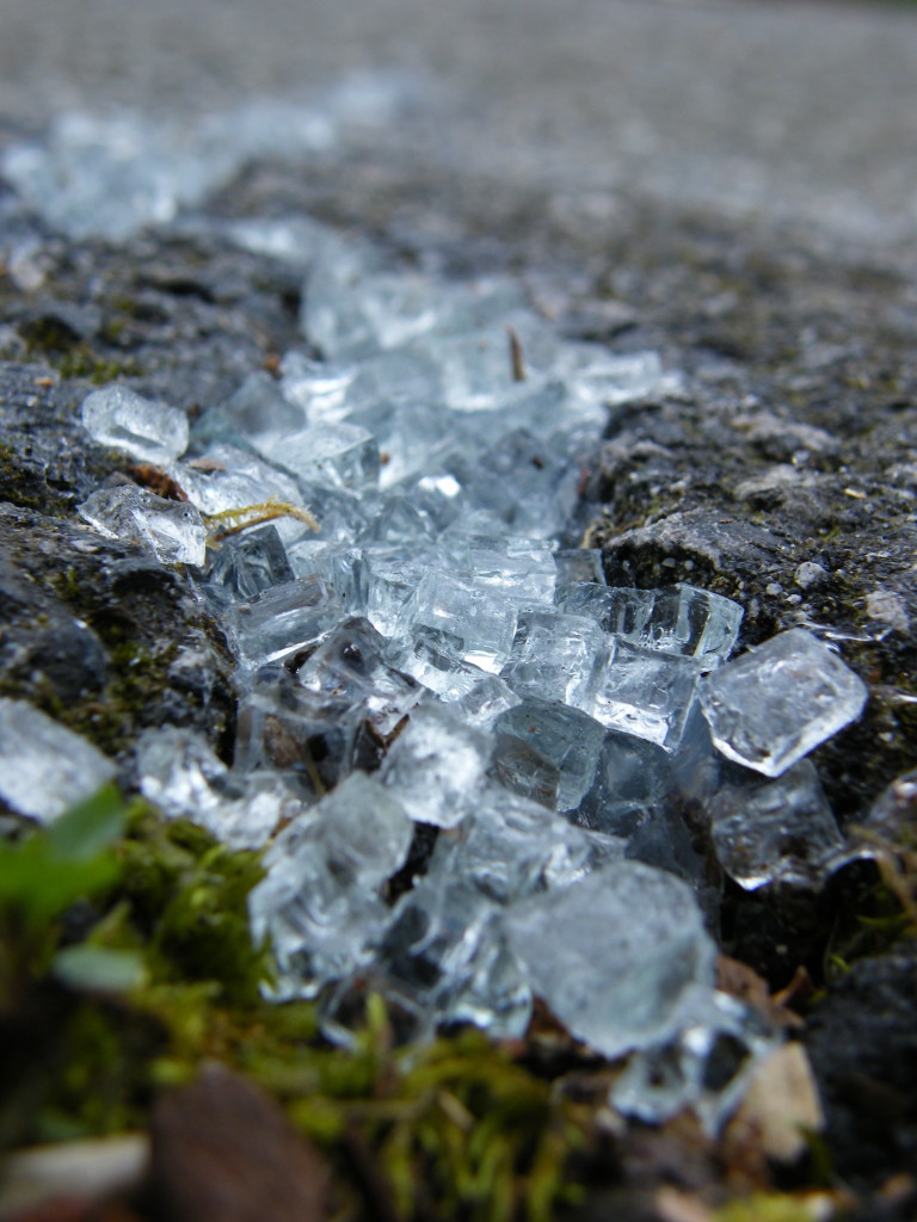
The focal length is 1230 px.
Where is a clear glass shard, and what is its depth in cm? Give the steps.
Location: (330, 886)
Edge pixels: (282, 999), (374, 781)
Span in the image = √((374 - 282)² + (999 - 781)²) = 237 px
Physical span ≈ 1.0 cm
Depth = focal length · physical span / span in the image = 1230 · 1.0 / 237 = 5.2 cm
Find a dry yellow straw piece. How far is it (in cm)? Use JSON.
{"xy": [254, 517], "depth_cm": 7.1}
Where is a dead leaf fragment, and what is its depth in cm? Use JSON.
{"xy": [779, 1106], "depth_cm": 4.7}
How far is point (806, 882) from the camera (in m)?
0.056
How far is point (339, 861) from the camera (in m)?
0.053
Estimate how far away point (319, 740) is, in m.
0.058
